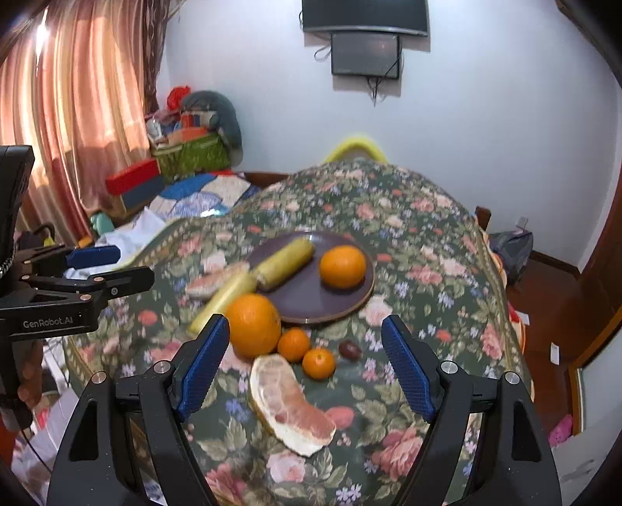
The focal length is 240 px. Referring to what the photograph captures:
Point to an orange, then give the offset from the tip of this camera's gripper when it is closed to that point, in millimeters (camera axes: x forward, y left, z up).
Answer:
(342, 266), offset (178, -48, 25)

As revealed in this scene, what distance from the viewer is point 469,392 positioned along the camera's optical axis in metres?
0.05

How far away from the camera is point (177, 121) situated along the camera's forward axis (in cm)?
141.4

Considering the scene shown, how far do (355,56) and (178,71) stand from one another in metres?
1.51

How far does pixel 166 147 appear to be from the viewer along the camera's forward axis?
4.428 feet

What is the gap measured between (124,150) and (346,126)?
61.32 inches

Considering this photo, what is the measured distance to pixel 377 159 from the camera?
1.36 metres

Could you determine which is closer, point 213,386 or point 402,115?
point 213,386

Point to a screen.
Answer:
(365, 54)

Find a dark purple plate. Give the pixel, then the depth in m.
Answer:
(311,299), 0.319 m

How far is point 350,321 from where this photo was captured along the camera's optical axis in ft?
0.94

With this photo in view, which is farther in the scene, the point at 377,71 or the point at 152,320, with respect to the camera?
the point at 377,71

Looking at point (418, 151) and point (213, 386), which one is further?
point (418, 151)

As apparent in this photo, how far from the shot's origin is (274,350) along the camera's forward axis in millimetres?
249

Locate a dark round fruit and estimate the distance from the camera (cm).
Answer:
(350, 349), 24.3 cm

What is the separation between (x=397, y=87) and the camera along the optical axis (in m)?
1.05

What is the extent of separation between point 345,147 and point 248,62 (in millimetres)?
932

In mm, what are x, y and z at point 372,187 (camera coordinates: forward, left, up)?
(597, -180, 187)

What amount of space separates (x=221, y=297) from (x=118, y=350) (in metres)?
0.16

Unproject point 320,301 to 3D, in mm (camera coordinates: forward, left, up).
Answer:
(315, -21, -57)

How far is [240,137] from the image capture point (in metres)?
1.56
